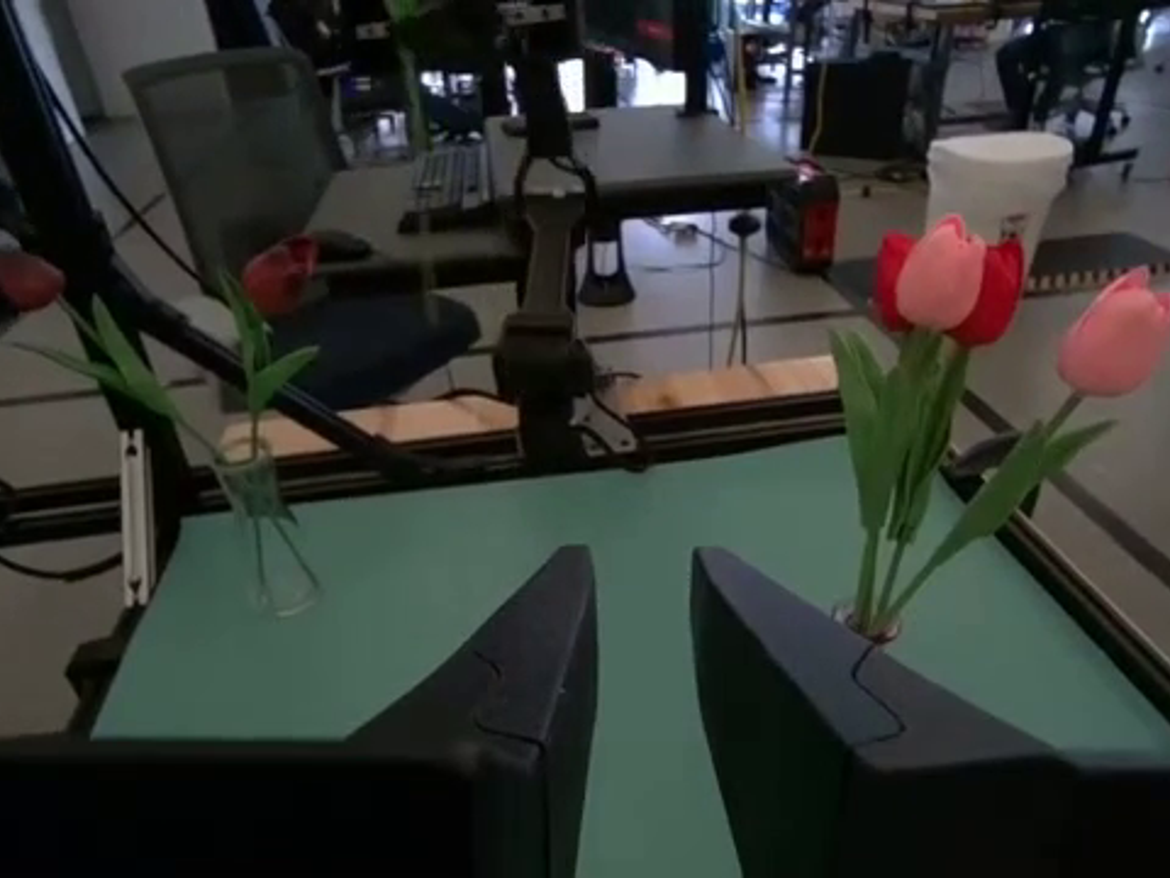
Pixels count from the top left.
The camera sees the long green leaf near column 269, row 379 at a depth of 20.2 inches.
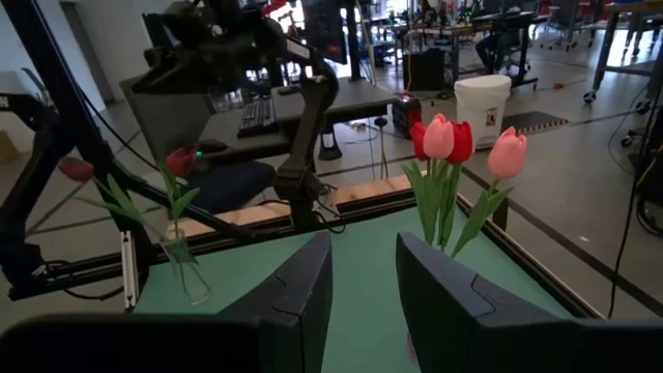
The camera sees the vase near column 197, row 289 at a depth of 25.9 inches.
